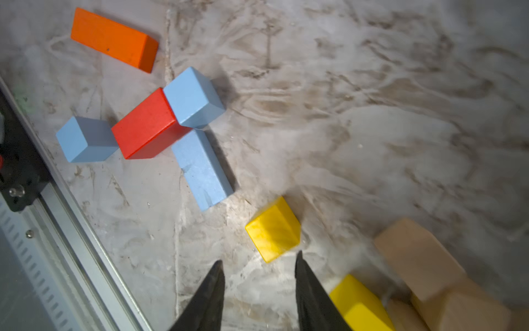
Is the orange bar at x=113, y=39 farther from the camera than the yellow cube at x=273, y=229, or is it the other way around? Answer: orange bar
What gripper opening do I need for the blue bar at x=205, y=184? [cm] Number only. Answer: 3.2
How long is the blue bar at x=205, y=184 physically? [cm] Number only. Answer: 6.0
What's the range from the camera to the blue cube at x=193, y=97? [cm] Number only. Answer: 13.7
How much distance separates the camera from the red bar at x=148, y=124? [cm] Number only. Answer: 14.9
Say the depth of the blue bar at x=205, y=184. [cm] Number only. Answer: 15.5
